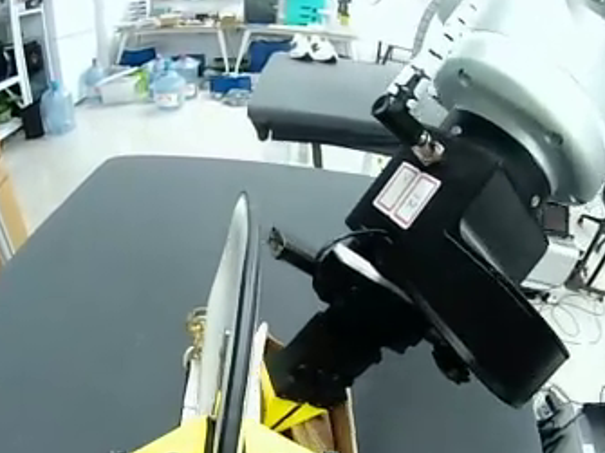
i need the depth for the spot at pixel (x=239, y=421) roughly 9.5 cm
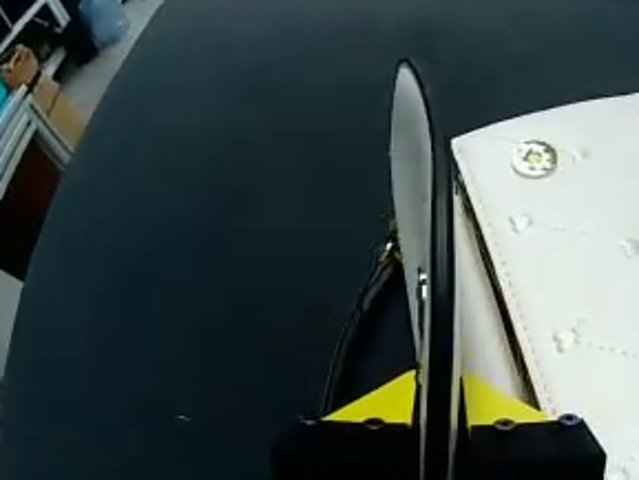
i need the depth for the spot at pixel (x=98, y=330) roughly 27.8 cm
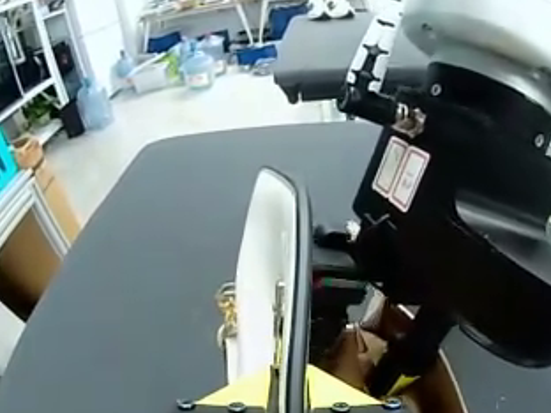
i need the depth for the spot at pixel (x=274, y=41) roughly 444.3 cm
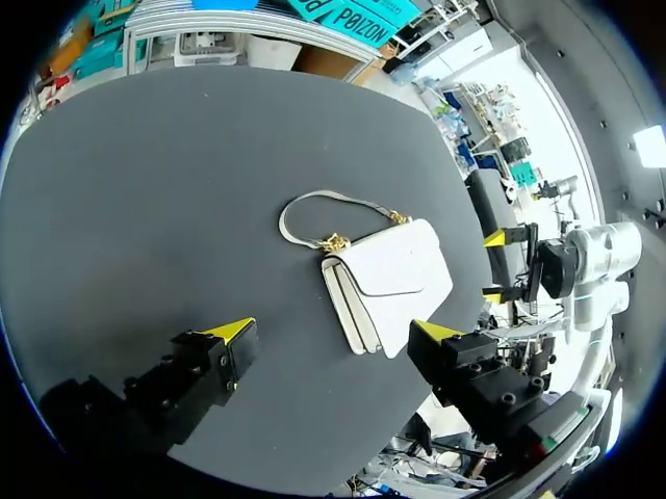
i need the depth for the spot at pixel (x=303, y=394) roughly 21.0 cm
